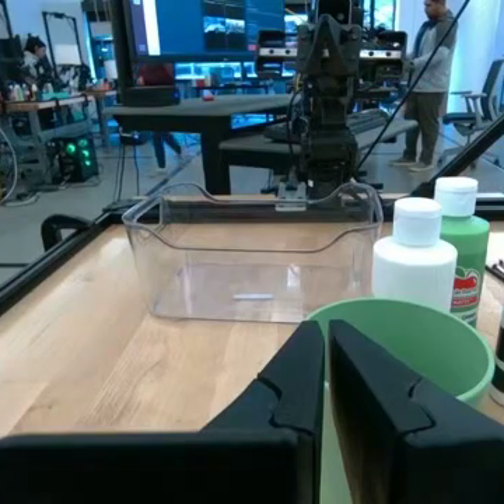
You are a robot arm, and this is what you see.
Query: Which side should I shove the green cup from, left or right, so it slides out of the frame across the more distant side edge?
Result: right
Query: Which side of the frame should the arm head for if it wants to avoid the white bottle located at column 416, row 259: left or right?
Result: left
